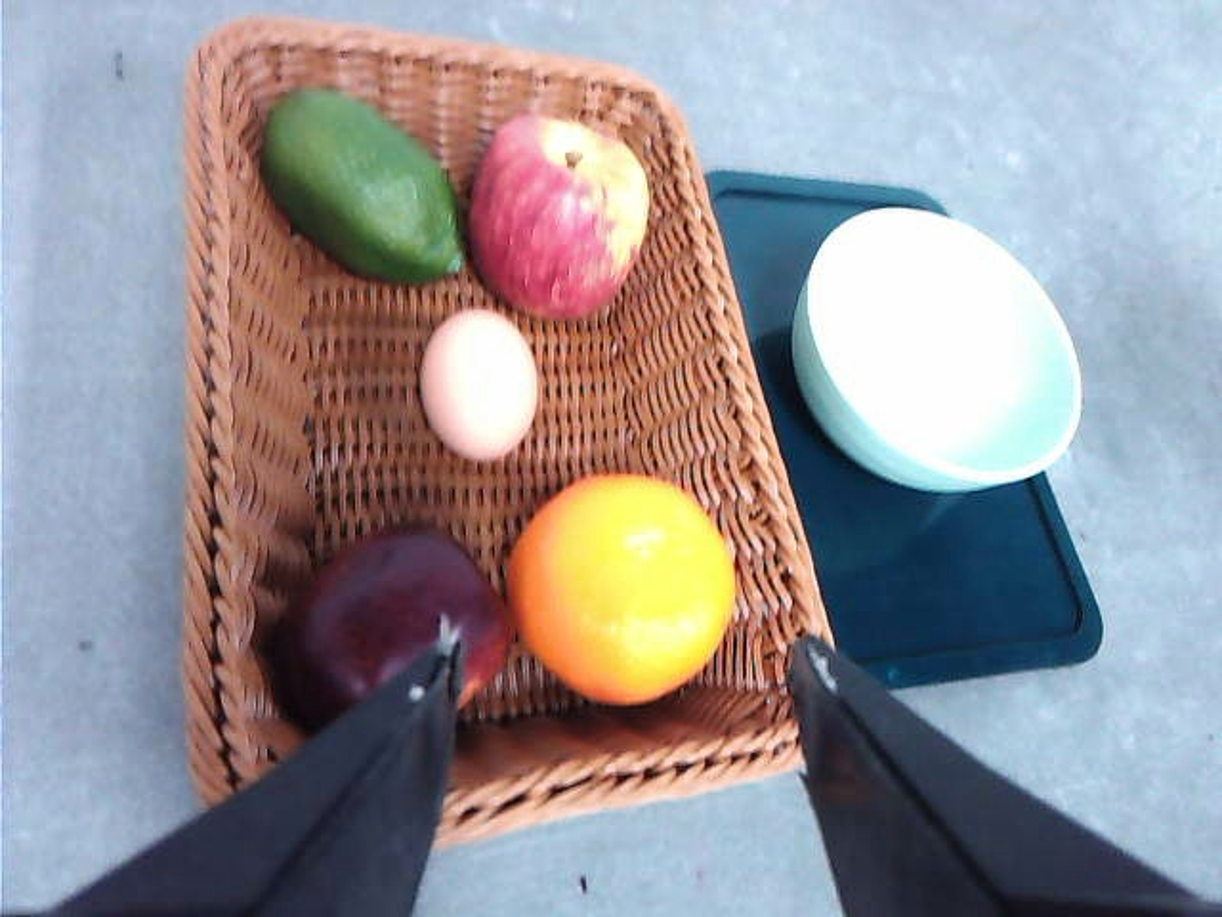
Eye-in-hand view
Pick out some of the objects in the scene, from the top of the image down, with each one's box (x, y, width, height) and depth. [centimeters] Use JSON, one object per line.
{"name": "brown wicker basket", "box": [185, 19, 644, 823], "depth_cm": 32.2}
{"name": "green avocado", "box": [262, 88, 202, 195], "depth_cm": 31.4}
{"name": "red apple", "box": [468, 115, 181, 204], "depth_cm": 32.0}
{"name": "dark teal tray", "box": [708, 172, 394, 516], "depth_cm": 39.5}
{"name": "light green bowl", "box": [792, 208, 291, 283], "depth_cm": 44.4}
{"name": "orange fruit", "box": [508, 476, 227, 229], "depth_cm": 27.1}
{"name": "red apple", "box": [273, 529, 239, 199], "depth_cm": 24.7}

